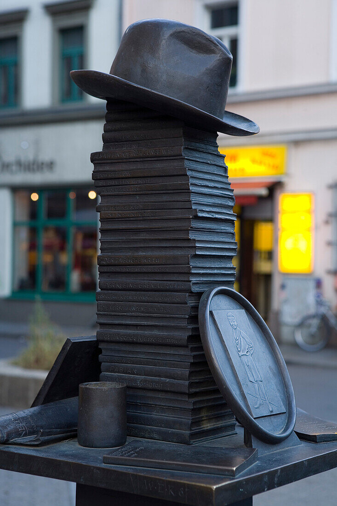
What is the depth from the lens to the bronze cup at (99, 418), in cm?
238.7
